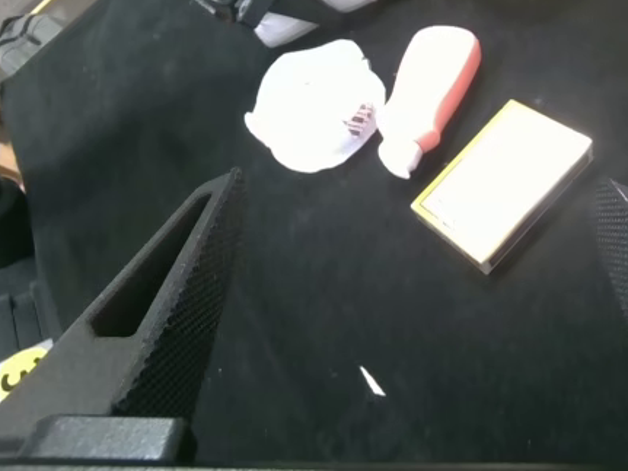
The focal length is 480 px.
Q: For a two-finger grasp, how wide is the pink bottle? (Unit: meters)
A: 0.05 m
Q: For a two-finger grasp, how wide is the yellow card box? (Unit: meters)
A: 0.06 m
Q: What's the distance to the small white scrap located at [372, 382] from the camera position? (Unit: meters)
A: 0.27 m
